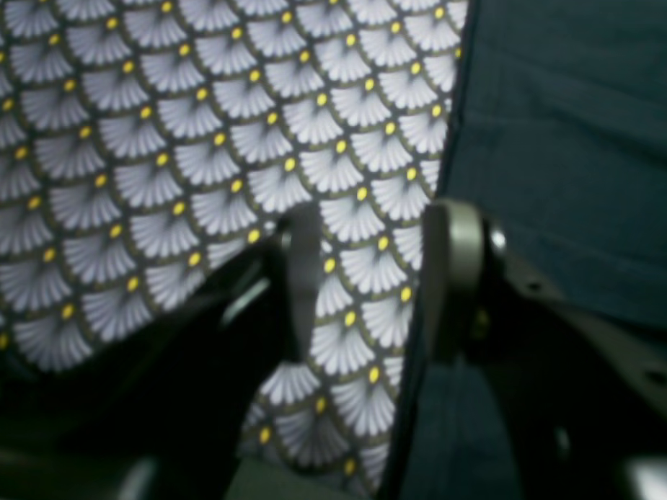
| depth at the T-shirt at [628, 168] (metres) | 0.200 |
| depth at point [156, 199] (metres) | 0.197 |
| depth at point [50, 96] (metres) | 0.210 |
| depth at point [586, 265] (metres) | 0.188 |
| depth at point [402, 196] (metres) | 0.198 |
